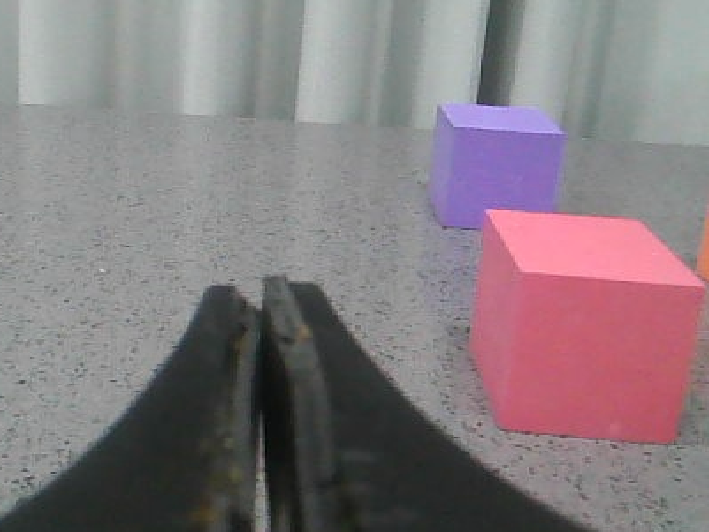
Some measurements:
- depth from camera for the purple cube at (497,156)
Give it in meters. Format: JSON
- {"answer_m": 0.478}
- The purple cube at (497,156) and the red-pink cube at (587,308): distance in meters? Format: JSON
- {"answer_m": 0.196}
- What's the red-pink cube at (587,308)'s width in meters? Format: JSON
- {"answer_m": 0.078}
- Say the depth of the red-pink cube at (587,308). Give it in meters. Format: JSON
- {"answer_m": 0.289}
